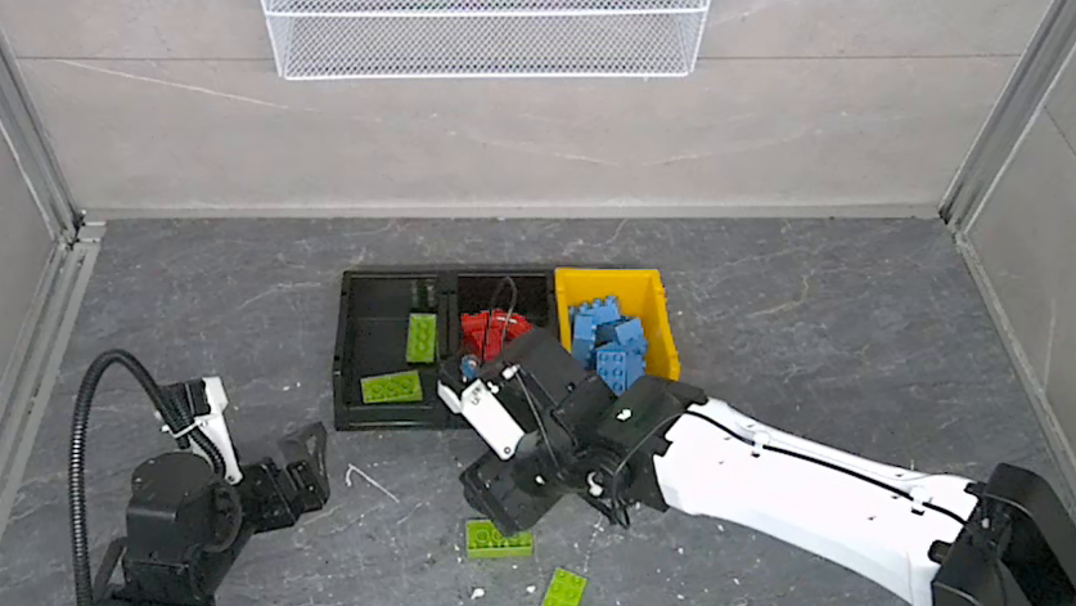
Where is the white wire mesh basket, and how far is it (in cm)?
(369, 9), 102.5 cm
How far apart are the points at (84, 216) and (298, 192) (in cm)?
29.4
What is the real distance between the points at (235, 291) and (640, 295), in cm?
49.2
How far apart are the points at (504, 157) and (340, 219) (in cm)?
23.2
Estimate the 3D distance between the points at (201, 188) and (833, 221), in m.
0.84
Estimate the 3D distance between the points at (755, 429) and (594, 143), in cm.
66.4
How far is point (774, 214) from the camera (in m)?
1.23
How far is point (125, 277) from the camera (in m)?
1.17
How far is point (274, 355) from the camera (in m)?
1.10
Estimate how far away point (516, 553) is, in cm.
93.1
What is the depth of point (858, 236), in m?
1.22
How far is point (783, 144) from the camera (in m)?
1.19
